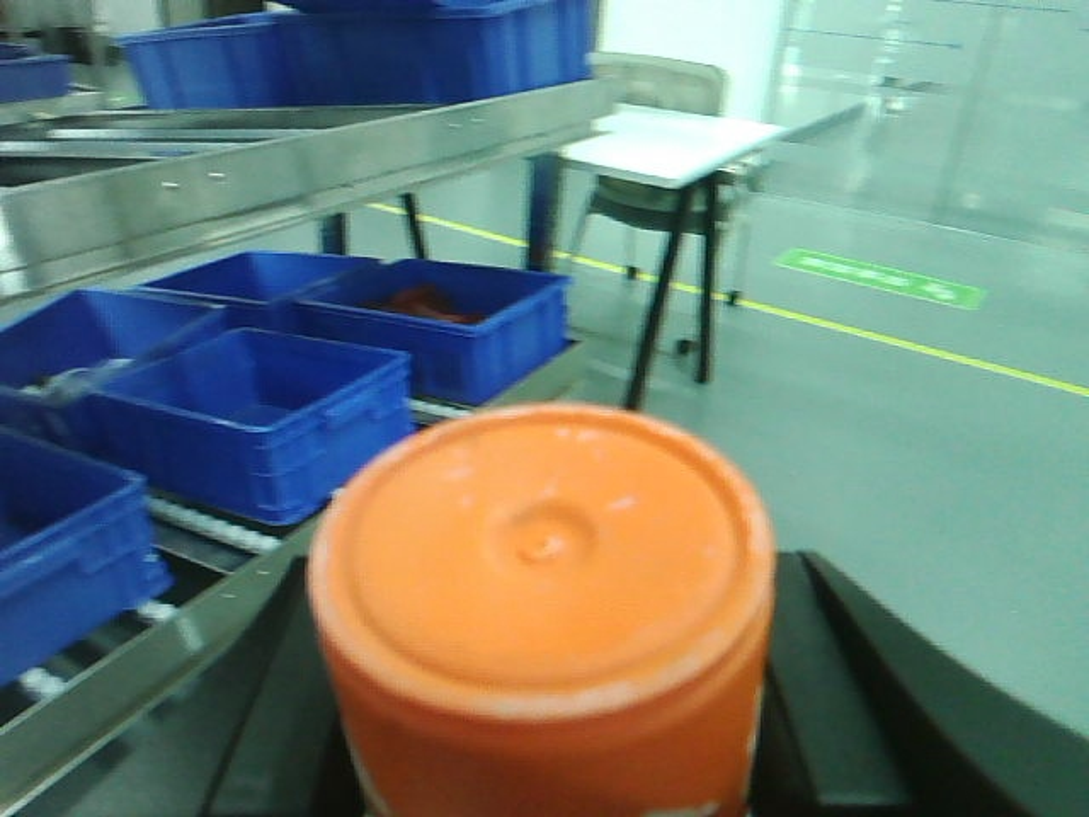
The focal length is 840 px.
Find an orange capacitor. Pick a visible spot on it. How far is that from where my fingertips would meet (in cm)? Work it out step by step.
Where the fingertips would meet: pixel (544, 590), depth ≈ 12.0 cm
Orange capacitor: pixel (541, 581), depth ≈ 8.4 cm
Forward = object depth - fingertip depth = 8.4 - 12.0 = -3.6 cm
Right of the fingertips ≈ 0.0 cm
Down from the fingertips ≈ -1.0 cm
Total distance = sqrt(forward^2 + right^2 + down^2) = sqrt((-3.6)^2 + 0.0^2 + (-1.0)^2) = 3.7 cm
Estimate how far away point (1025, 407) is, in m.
2.96
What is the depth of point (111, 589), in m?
1.02
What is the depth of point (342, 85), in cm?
131.2
